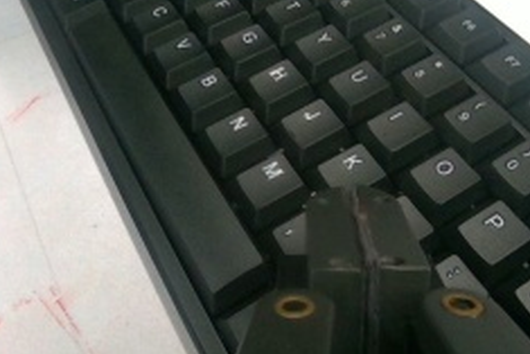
What's the actual width across the space bar @ <219, 255>? (in cm)
1.7 centimeters
Straight-line distance, the space bar @ <219, 255> to the keyboard @ <285, 68>? (in cm)
6.1 centimeters
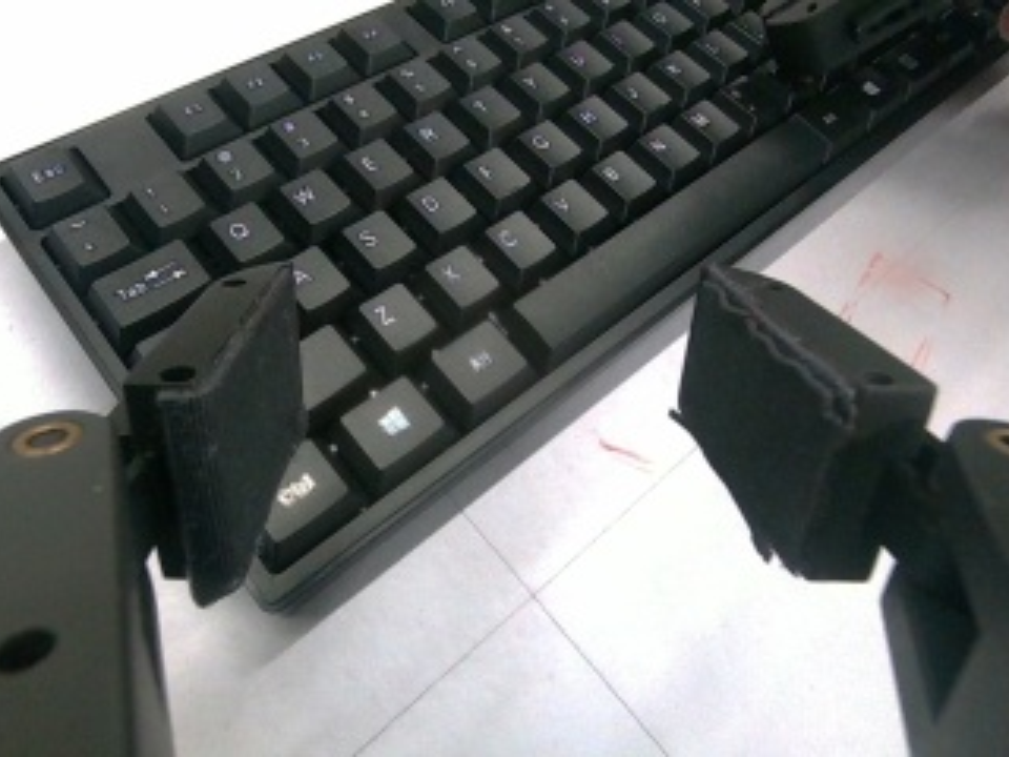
Straight-line distance, the keyboard @ <496, 162> to the space bar @ <632, 266>? (in cm)
4.4 centimeters
